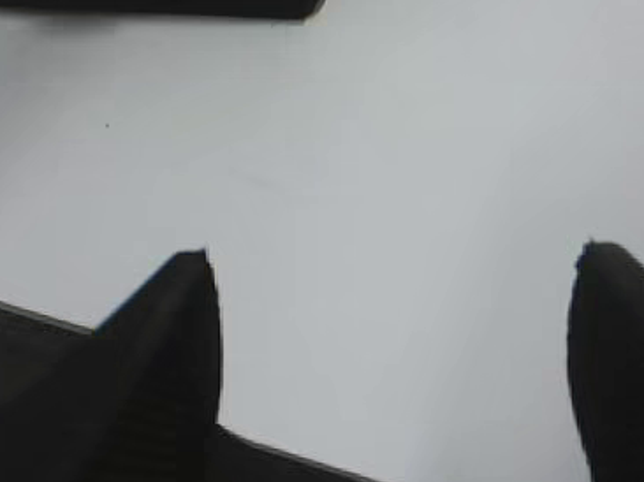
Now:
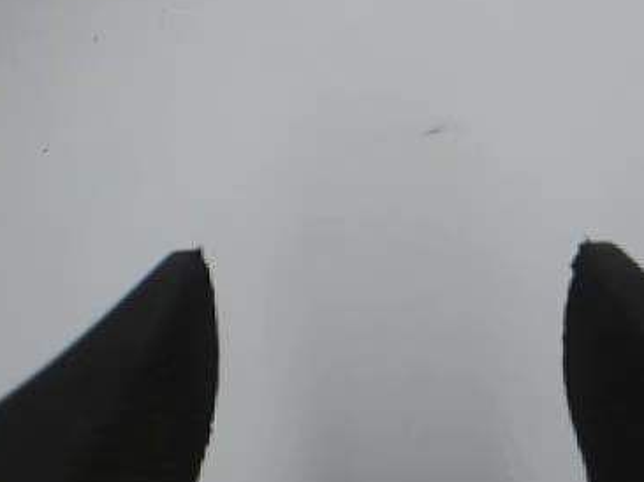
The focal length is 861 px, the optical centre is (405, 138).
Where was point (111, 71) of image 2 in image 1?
[474, 49]
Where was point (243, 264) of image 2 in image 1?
[550, 255]
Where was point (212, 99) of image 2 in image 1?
[555, 97]
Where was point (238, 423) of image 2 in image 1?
[516, 391]
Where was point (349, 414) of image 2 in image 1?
hidden
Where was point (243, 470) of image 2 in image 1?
[512, 432]
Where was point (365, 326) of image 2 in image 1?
hidden
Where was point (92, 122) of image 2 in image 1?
[449, 91]
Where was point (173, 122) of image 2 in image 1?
[517, 109]
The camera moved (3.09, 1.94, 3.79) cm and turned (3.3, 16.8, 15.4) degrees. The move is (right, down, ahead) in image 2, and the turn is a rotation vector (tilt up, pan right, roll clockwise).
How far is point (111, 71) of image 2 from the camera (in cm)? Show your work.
Match in image 1: (474, 49)
Lens distortion: small
Corrected for the turn = (474, 49) rotated by (-3.3, -16.8, -15.4) degrees = (202, 116)
Shift in x = 202 - 111 = 91 px
Pixels from centre = 202 - 405 = -203 px
Depth = (focal length × move right - pixels from centre × move ahead) / shift = (861 × 3.09 - (-203) × 3.79) / 91 = (2660.49 - (-769.37)) / 91 = 3429.86 / 91 = 37.7 cm
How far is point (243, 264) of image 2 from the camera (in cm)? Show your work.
Match in image 1: (550, 255)
Lens distortion: small
Corrected for the turn = (550, 255) rotated by (-3.3, -16.8, -15.4) degrees = (331, 295)
Shift in x = 331 - 243 = 88 px
Pixels from centre = 331 - 405 = -74 px
Depth = (focal length × move right - pixels from centre × move ahead) / shift = (861 × 3.09 - (-74) × 3.79) / 88 = (2660.49 - (-280.46)) / 88 = 2940.95 / 88 = 33.4 cm
